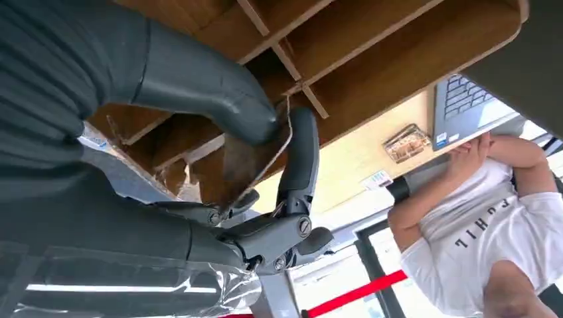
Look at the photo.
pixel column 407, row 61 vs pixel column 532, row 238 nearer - Pixel column 407, row 61.
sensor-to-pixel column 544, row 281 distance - 78.6 cm.
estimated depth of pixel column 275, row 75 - 17.3 cm.
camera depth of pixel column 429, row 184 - 85.3 cm.
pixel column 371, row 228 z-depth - 345.1 cm.
